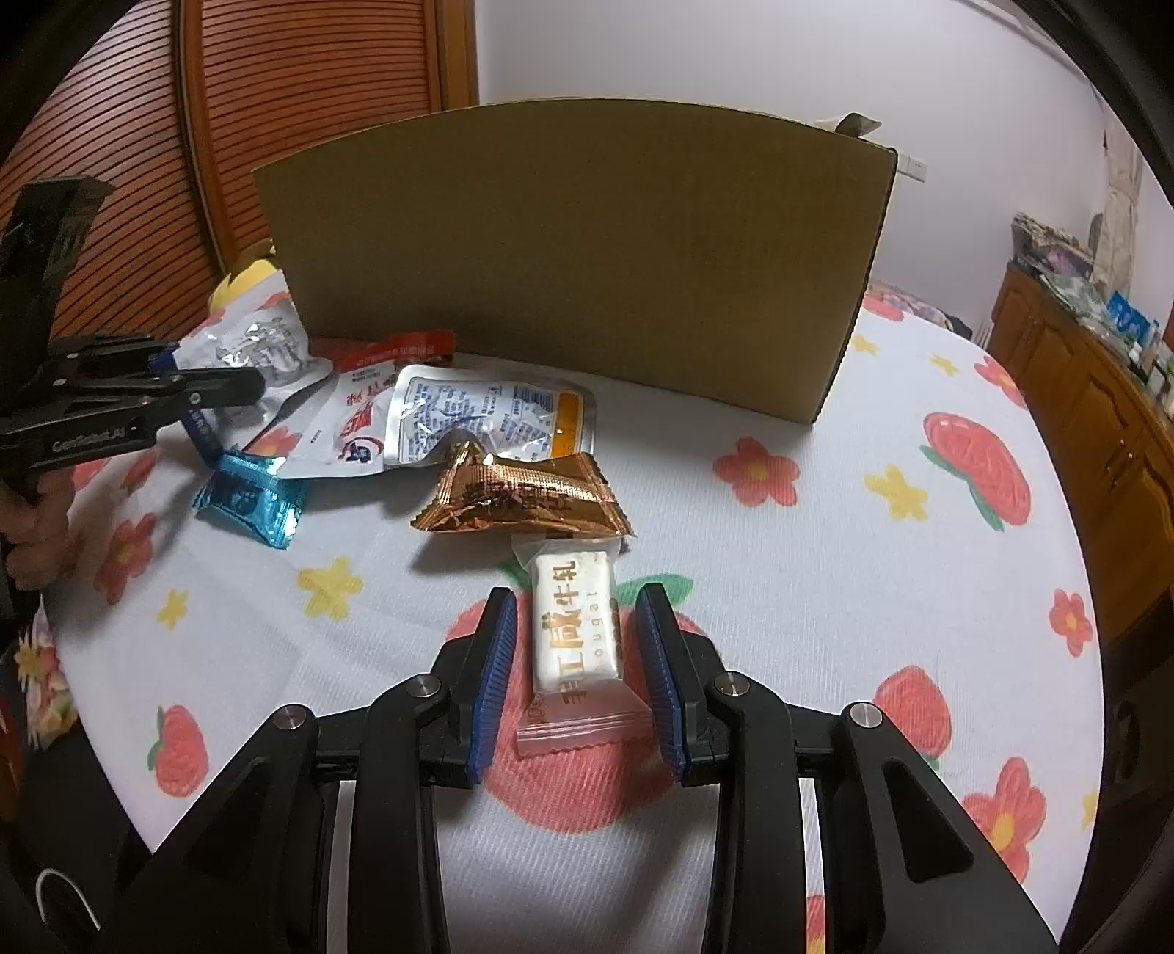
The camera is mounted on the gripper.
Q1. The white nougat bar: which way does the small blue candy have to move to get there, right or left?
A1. right

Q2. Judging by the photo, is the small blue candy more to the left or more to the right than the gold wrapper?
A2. left

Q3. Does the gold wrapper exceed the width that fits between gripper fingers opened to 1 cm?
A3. yes

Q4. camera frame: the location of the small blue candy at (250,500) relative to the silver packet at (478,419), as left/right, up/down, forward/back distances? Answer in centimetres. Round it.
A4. 9 cm left, 3 cm down and 1 cm back

